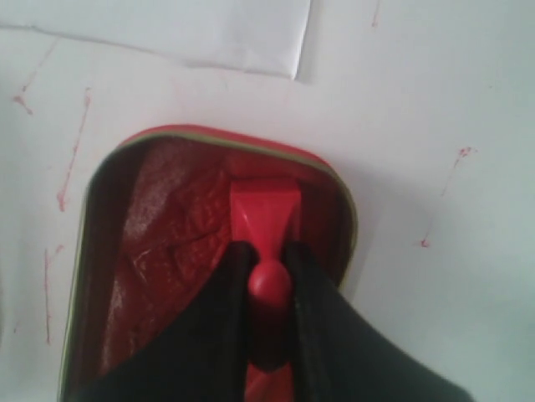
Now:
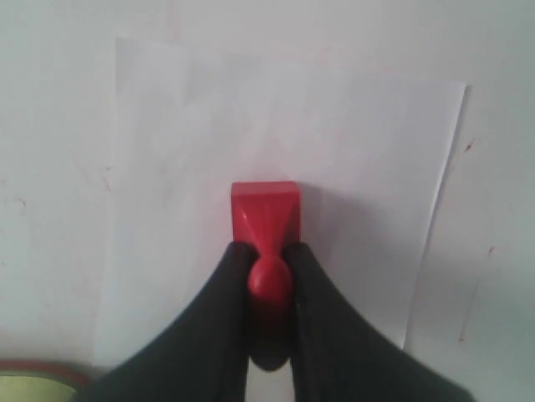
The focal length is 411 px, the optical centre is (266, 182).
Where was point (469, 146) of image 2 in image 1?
out of view
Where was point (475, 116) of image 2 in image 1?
out of view
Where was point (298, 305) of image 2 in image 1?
on the gripper
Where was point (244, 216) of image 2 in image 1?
moved
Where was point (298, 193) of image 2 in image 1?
moved
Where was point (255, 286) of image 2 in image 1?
moved
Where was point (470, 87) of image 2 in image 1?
out of view
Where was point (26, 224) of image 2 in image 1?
out of view
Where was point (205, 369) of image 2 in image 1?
on the gripper
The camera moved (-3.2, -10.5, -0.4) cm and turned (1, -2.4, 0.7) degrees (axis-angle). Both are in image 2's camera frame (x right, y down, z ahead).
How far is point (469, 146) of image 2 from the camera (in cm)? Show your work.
In image 1: out of view, so can't triangulate
Estimated depth ≈ 12.5 cm
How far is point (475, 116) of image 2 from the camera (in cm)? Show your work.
In image 1: out of view, so can't triangulate
Estimated depth ≈ 12.3 cm
